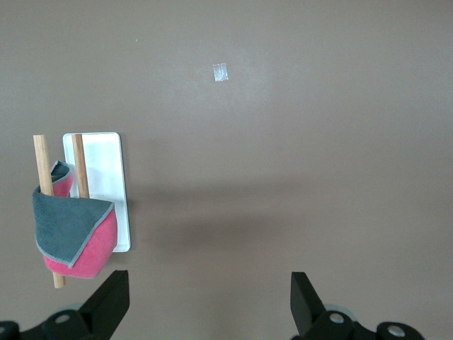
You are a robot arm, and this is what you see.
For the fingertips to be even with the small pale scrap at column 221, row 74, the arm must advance 0.361 m.
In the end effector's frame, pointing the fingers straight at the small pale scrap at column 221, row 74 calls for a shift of 0.004 m to the left and 0.214 m up.
